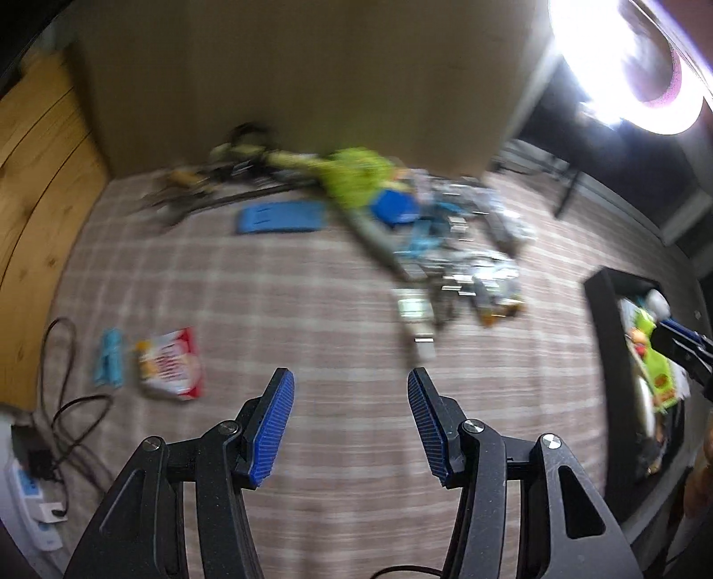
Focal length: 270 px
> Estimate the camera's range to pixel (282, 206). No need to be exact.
26 cm
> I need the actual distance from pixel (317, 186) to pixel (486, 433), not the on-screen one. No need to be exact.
28 cm
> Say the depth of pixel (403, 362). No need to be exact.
21 cm
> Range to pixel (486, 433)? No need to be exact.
7 cm
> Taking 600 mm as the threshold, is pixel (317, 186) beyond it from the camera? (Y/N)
N
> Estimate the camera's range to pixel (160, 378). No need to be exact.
17 cm
